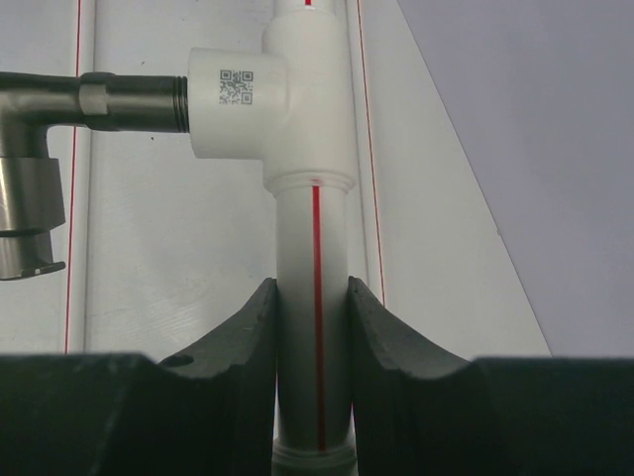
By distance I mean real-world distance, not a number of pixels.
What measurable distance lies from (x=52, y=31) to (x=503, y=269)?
28.42 inches

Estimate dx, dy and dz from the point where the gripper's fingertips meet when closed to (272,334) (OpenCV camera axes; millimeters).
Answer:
(-10, 7, -46)

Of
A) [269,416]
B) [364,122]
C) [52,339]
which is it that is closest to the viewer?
[269,416]

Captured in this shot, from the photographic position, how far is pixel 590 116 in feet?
1.452

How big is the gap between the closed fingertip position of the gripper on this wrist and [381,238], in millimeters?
417

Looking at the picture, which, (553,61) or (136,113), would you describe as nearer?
(136,113)

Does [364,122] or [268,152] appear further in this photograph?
[364,122]

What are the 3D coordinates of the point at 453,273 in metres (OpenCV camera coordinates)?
(0.214, 0.045, 0.585)

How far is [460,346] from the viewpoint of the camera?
1.873 feet

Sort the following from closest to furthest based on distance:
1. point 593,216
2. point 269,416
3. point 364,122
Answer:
point 269,416 < point 593,216 < point 364,122

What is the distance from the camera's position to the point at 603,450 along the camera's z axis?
1.06 inches

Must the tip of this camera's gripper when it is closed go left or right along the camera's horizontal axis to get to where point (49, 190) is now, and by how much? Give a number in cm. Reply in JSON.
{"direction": "left", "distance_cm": 8.0}

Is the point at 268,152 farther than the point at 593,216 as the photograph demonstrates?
No

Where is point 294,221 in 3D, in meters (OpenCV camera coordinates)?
(-0.006, -0.007, 0.110)

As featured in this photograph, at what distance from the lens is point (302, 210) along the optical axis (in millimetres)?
109

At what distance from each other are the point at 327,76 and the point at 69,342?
17.50 inches

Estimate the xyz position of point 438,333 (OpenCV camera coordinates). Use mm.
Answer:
(184, 134, 563)

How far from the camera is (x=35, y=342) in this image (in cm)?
41.2

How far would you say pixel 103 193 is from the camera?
1.481 ft

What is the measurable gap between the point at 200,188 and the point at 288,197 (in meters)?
0.407

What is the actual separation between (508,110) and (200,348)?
1.917 ft

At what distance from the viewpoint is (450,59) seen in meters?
0.589

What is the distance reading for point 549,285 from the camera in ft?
1.862

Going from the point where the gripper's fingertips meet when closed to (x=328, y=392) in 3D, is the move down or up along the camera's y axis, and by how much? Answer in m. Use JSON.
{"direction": "down", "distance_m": 0.024}

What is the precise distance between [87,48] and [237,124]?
0.506 metres

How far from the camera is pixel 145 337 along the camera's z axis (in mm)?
442

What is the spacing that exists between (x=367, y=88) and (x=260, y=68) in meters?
0.533
